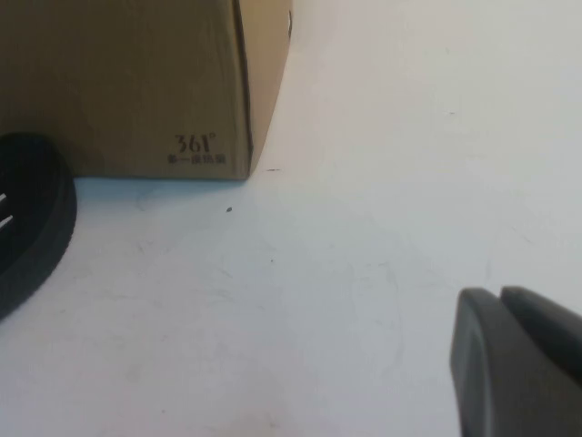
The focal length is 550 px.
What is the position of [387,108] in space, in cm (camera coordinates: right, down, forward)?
(8.4, -9.3, 43.9)

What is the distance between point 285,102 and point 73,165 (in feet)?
0.57

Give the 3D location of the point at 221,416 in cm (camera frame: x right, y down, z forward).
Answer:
(-2.9, 8.9, 25.6)

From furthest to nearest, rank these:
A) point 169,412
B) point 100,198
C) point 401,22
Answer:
point 401,22
point 100,198
point 169,412

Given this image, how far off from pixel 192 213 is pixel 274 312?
98 millimetres

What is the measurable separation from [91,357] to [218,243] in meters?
0.10

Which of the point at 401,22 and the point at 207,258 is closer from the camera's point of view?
the point at 207,258

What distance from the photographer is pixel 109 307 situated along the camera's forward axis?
11.96 inches

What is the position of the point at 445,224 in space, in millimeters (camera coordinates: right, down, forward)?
(101, 0, 342)

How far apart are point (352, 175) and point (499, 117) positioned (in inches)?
5.29

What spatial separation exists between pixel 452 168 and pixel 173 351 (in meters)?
0.23

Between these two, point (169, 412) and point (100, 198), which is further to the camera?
point (100, 198)

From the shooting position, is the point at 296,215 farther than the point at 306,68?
No

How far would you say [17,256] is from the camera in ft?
1.00

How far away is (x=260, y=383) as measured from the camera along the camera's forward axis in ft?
0.88

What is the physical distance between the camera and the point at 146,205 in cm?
36.5

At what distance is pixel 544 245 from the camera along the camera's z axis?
32.7 centimetres

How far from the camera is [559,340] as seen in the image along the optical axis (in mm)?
93

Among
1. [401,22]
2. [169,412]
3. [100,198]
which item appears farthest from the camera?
[401,22]

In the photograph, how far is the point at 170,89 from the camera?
32.7 centimetres

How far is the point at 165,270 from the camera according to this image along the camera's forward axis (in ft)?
1.06

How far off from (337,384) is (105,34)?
0.732 ft

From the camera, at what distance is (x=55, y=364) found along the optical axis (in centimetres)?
27.9
